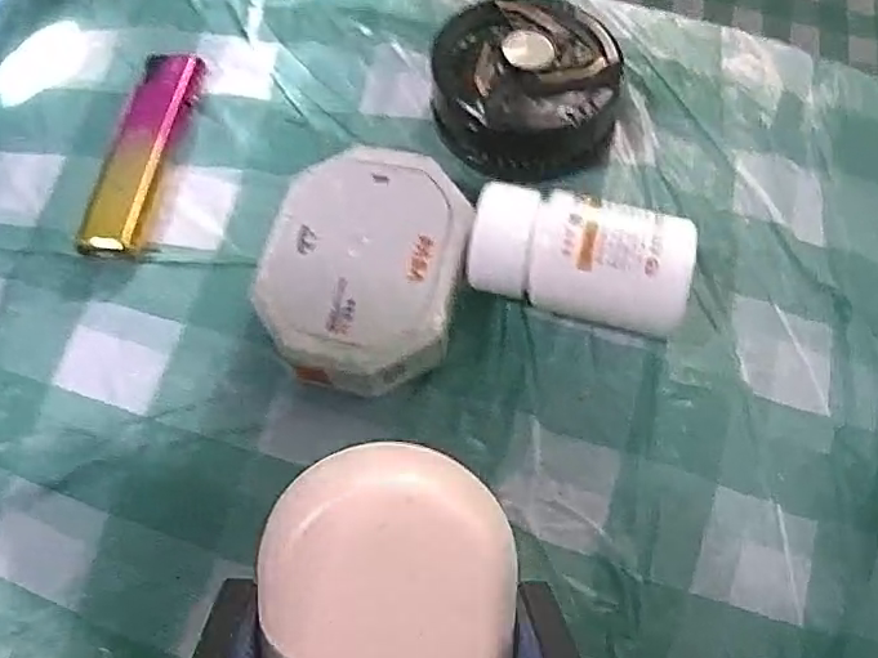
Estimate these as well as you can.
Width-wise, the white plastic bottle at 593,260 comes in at 3 cm.
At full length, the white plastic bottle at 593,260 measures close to 6 cm.
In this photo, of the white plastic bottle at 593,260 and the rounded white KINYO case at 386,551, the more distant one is the white plastic bottle.
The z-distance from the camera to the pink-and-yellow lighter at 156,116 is 24 cm.
